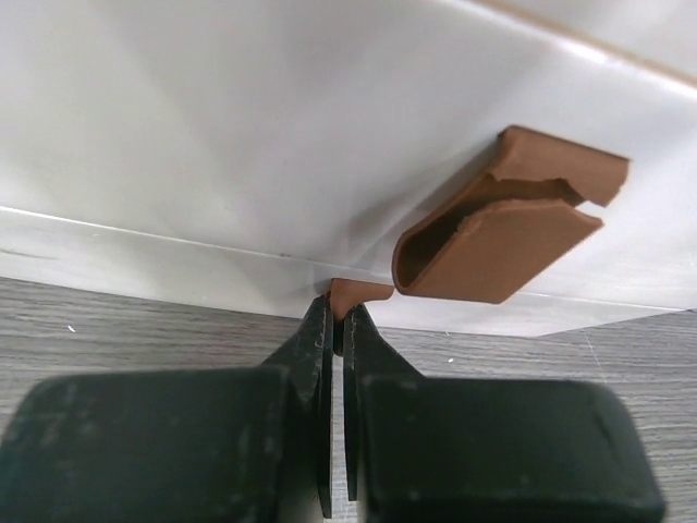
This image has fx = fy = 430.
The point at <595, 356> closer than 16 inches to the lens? Yes.
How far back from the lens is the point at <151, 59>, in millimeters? ~49 millimeters.
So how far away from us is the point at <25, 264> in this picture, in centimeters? ~12.8 centimeters.
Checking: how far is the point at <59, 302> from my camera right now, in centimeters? ~15.0 centimeters.
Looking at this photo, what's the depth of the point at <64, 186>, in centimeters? ~7.9 centimeters.
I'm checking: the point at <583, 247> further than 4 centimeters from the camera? Yes.
